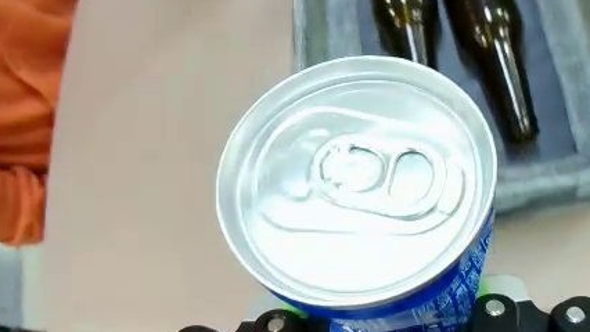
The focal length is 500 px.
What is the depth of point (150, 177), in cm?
43.1
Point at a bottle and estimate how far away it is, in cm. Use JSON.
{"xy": [481, 7], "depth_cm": 36.6}
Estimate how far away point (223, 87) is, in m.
0.447
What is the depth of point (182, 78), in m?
0.461
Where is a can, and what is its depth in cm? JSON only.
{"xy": [355, 181], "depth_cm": 10.4}
